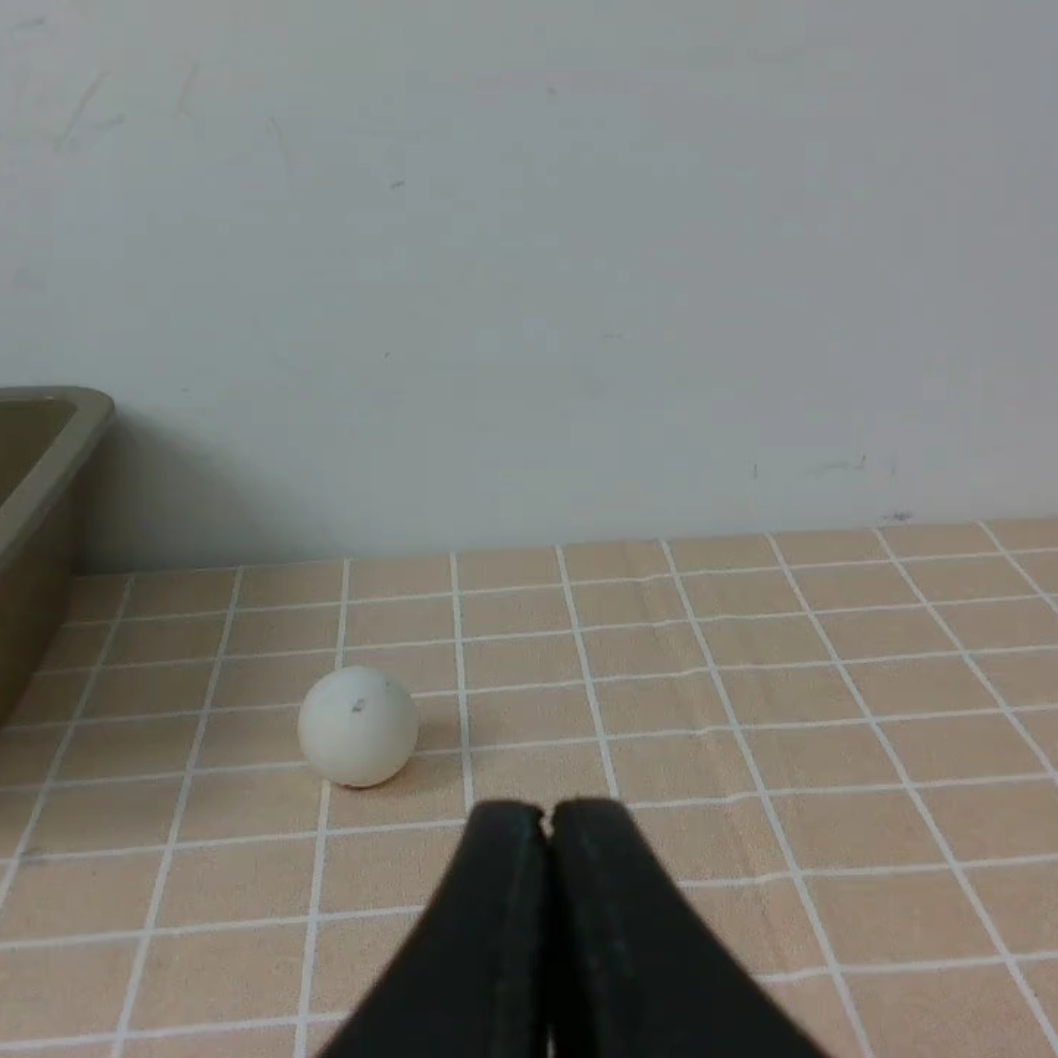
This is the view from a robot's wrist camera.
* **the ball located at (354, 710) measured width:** 4cm.
